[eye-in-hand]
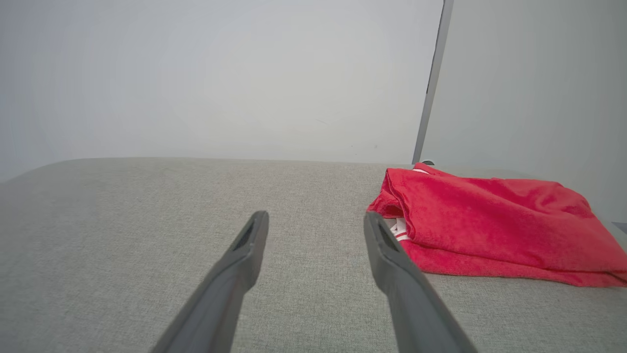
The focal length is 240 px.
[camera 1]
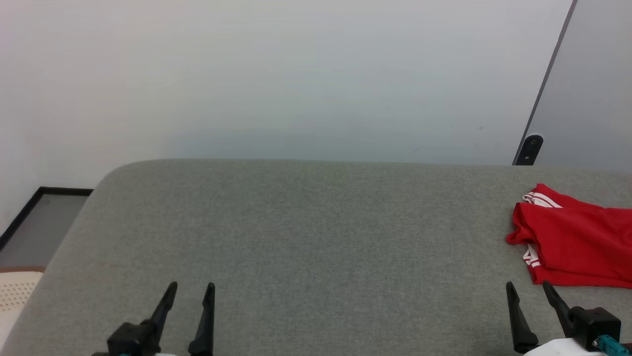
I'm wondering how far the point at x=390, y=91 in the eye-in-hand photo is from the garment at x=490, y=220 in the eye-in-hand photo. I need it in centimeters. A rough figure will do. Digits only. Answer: 43
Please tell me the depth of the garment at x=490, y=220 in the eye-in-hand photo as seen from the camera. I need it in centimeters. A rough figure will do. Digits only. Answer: 24
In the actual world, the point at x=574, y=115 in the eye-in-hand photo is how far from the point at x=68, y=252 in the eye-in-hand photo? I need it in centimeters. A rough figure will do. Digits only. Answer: 98
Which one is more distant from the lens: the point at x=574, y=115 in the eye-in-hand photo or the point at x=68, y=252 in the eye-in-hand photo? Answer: point at x=574, y=115 in the eye-in-hand photo
